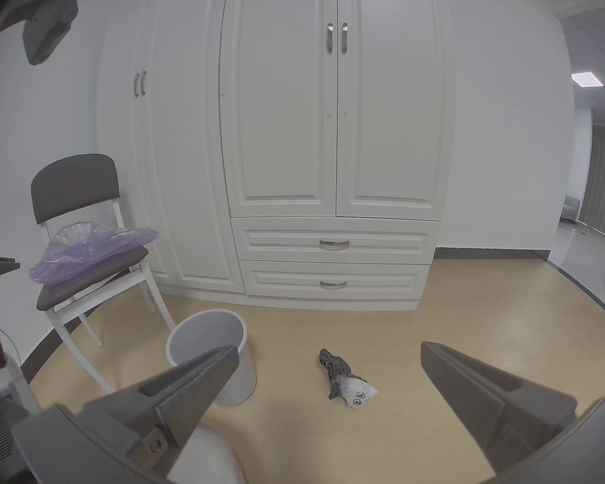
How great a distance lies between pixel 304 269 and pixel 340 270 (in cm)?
14.7

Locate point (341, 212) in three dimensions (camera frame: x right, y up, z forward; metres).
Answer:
(0.134, 0.104, 0.677)

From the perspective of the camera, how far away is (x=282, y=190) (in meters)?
0.679

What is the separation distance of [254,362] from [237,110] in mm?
876

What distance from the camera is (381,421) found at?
0.414 metres

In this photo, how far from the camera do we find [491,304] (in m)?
0.747

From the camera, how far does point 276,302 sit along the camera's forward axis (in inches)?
35.35

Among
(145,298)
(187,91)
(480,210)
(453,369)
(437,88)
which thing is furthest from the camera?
(480,210)

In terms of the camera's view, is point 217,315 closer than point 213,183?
Yes

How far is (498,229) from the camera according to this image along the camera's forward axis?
3.485 ft

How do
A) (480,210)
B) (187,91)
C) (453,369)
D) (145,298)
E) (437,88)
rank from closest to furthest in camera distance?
(453,369)
(437,88)
(187,91)
(145,298)
(480,210)

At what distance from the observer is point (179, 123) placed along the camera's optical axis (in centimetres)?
62.5

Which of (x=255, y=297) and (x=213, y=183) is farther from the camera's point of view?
(x=255, y=297)

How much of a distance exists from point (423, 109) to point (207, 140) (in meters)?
0.741

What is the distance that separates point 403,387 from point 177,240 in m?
1.071

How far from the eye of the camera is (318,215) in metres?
0.695

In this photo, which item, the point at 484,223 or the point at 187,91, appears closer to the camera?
the point at 187,91

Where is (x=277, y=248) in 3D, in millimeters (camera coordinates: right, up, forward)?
(-96, -26, 772)

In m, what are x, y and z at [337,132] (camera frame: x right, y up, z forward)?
(0.106, 0.346, 0.575)

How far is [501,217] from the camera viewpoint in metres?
1.023

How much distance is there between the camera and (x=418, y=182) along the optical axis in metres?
0.590

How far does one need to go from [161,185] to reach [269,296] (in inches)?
26.76

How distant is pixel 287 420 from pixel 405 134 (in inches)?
37.22
